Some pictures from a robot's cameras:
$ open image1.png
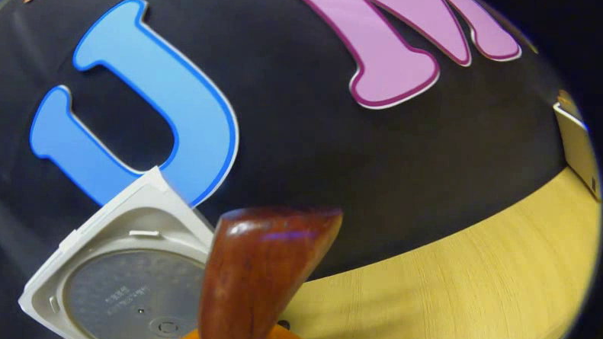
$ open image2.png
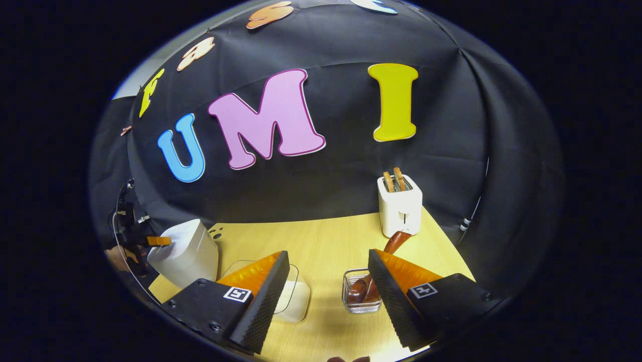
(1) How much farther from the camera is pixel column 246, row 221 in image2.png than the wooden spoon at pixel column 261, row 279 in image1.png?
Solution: 67.7 centimeters.
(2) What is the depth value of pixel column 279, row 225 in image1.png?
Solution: 6.1 centimeters.
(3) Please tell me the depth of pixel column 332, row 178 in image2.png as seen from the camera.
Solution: 57.0 centimeters.
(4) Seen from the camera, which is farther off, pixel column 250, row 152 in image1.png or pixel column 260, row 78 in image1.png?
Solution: Pixel column 250, row 152 in image1.png.
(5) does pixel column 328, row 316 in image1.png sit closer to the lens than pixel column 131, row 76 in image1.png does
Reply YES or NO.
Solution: NO.
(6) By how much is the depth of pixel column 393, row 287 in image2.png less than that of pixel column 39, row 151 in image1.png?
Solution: 13.7 centimeters.
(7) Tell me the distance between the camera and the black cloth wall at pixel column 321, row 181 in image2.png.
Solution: 57.8 centimeters.
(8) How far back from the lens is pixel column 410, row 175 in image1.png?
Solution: 31.9 centimeters.
